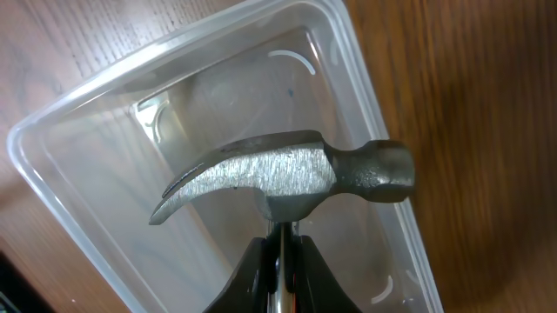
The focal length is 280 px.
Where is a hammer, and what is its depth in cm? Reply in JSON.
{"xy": [278, 174], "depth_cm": 6.9}
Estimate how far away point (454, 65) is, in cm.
20.9
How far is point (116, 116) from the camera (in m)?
0.244
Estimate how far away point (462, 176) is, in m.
0.241
